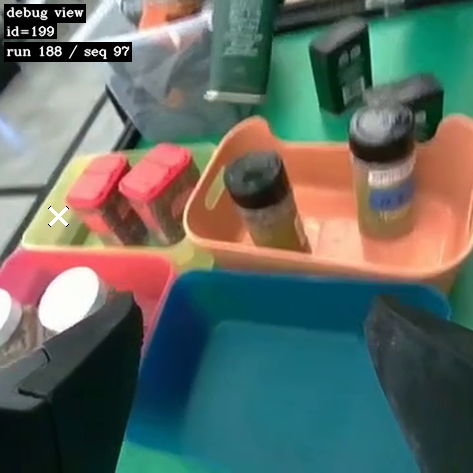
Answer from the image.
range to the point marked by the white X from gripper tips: 39.6 centimetres
